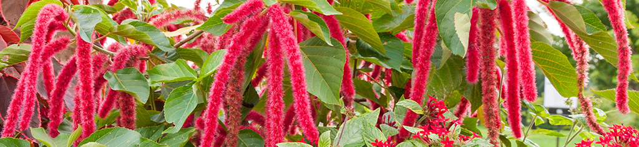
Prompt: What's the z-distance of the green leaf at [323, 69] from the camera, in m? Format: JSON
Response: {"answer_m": 1.38}

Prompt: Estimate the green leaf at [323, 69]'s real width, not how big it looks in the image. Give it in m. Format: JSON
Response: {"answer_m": 0.10}

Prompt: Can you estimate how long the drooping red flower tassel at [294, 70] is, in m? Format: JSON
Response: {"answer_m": 0.27}

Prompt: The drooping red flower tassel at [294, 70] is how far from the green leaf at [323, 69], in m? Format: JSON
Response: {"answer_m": 0.24}

